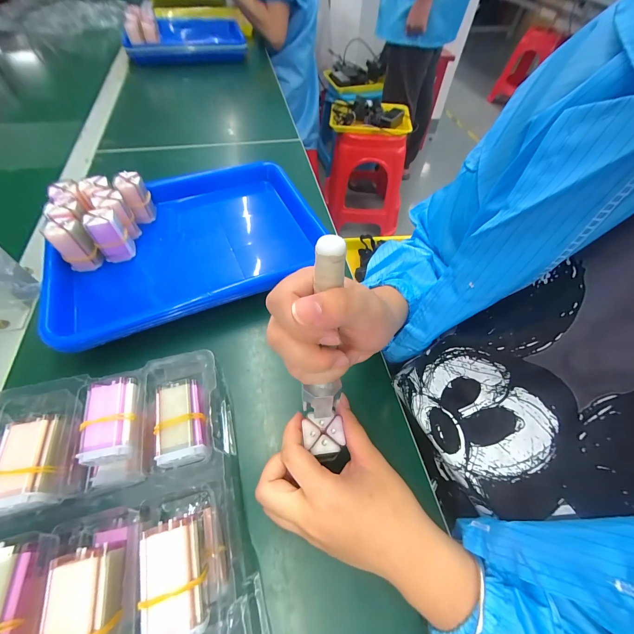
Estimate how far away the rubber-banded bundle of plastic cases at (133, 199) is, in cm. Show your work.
Opposite edges: (120, 172), (152, 222)
Actual size: about 8.2 cm
Size in pixels = sqrt((152 - 120)^2 + (222 - 172)^2) = 59 px
Focal length: about 290 px
Distance = focal length * actual size / size in pixels = 290 * 8.2 / 59 = 40.3 cm
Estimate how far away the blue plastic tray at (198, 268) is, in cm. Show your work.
Opposite edges: (38, 322), (325, 228)
Actual size: about 40.7 cm
Size in pixels = sqrt((325 - 38)^2 + (322 - 228)^2) = 302 px
Distance = focal length * actual size / size in pixels = 290 * 40.7 / 302 = 39.1 cm
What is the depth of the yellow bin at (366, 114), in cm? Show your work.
Opposite edges: (329, 115), (410, 120)
Actual size: about 33.2 cm
Size in pixels = sqrt((410 - 329)^2 + (120 - 115)^2) = 81 px
Distance = focal length * actual size / size in pixels = 290 * 33.2 / 81 = 118.9 cm
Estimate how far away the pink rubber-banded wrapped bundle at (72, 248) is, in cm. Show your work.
Opposite edges: (50, 221), (95, 270)
Actual size: about 7.9 cm
Size in pixels = sqrt((95 - 50)^2 + (270 - 221)^2) = 67 px
Distance = focal length * actual size / size in pixels = 290 * 7.9 / 67 = 34.2 cm
